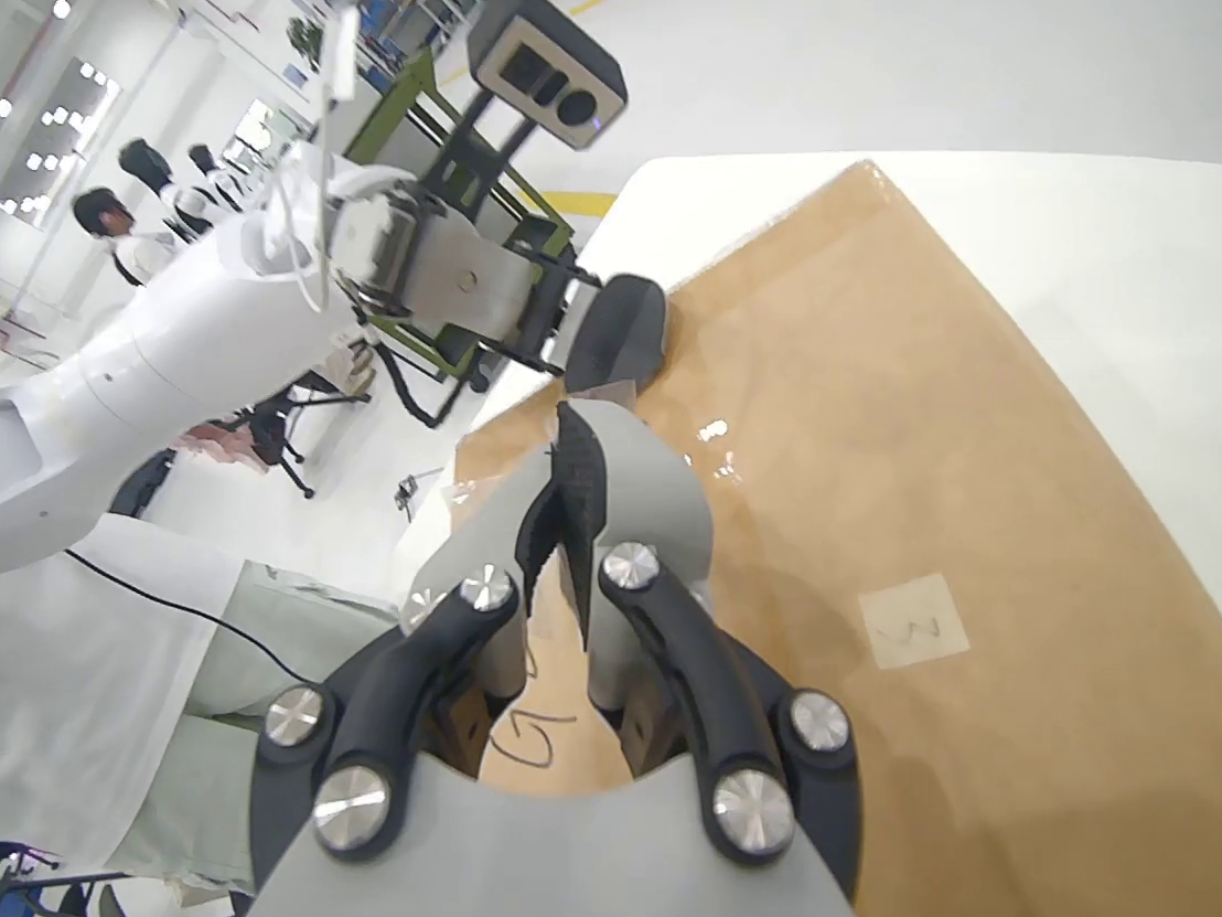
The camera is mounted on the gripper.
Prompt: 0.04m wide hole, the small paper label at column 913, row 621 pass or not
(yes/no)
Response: yes

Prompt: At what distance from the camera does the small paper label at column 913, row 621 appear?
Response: Close to 12.0cm.

